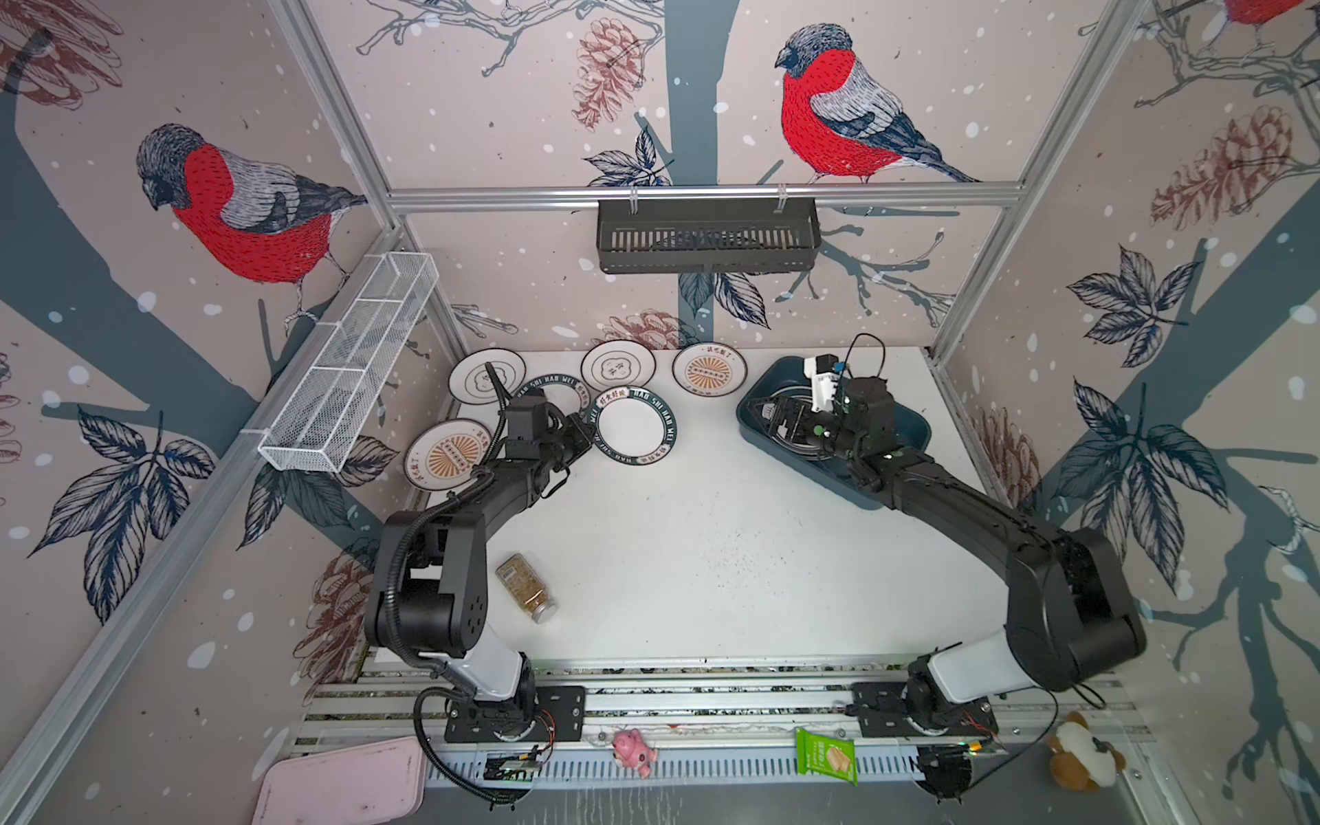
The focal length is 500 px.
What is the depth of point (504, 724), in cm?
68.0
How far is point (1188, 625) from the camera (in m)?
0.652
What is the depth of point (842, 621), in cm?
84.8
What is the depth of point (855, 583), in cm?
87.9
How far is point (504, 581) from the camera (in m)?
0.833
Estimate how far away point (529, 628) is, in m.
0.827
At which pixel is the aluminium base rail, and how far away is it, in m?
(779, 721), 0.744 m
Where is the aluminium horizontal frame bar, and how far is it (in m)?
(394, 195), 0.935 m
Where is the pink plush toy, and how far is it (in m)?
(630, 749), 0.693 m
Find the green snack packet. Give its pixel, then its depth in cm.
(837, 757), 69.5 cm
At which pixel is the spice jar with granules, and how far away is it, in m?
(520, 576), 0.833 m
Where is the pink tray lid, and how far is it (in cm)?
(368, 781), 67.7 cm
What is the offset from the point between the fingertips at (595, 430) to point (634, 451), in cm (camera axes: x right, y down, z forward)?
7.5, 4.2, 1.2
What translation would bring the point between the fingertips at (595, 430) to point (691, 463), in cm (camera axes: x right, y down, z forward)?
18.6, 7.2, 7.3
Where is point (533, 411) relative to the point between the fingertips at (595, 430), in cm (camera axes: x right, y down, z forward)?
-5.6, -4.1, -21.1
